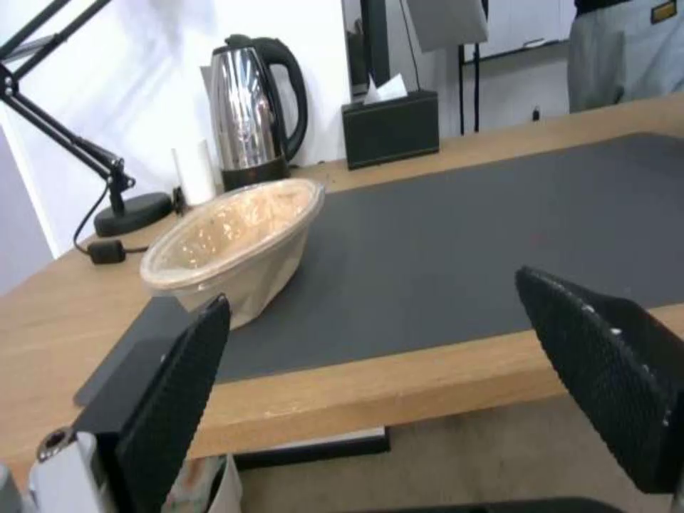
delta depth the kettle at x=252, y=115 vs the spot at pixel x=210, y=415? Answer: Approx. 45.6 cm
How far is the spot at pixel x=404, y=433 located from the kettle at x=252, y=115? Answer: Approx. 89.2 cm
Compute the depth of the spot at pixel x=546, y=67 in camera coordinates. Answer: Approx. 268.6 cm
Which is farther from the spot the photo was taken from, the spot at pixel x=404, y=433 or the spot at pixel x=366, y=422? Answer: The spot at pixel x=404, y=433
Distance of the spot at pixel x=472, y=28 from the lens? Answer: Approx. 162.1 cm
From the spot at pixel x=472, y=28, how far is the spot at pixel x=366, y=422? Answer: Approx. 176.8 cm
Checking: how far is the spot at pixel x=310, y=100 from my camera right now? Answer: Approx. 82.2 cm
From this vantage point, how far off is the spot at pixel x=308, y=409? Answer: Approx. 22.7 cm
